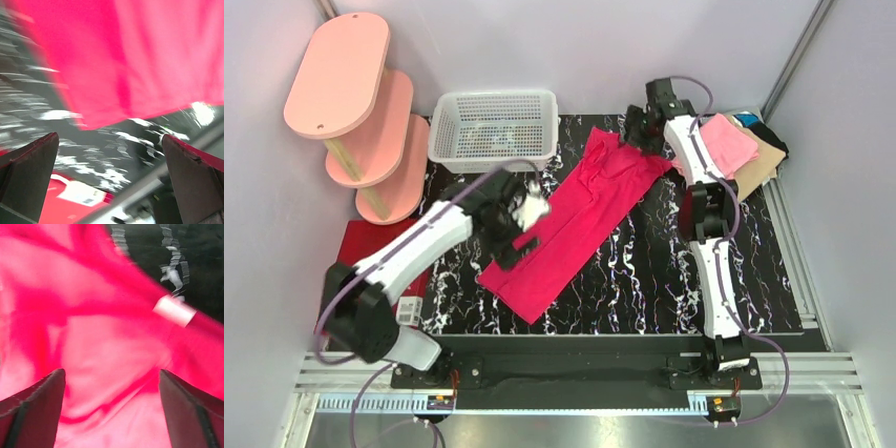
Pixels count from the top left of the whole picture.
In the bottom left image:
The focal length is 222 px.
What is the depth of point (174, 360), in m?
0.18
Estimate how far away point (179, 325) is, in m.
0.16
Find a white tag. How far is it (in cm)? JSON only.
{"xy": [173, 312], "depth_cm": 15.6}
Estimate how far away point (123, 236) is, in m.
0.17
